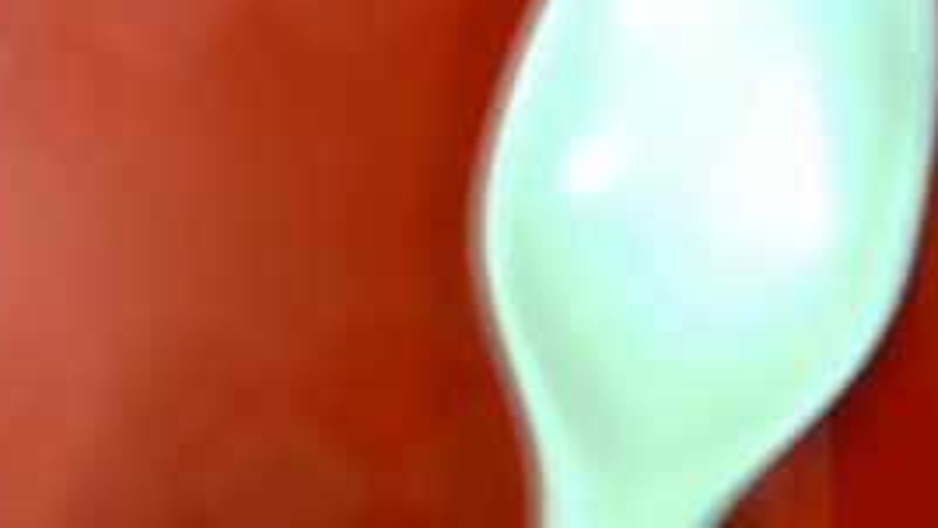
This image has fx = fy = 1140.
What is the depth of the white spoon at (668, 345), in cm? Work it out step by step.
Physical span: about 2.9 cm
Endpoints: (487, 312), (852, 379)
Span in the image = sqrt((852 - 487)^2 + (379 - 312)^2) = 371 px
Depth = focal length * physical span / span in the image = 1140 * 2.9 / 371 = 8.9 cm
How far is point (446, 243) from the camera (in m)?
0.10
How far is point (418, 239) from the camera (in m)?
0.10
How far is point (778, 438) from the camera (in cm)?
9.0
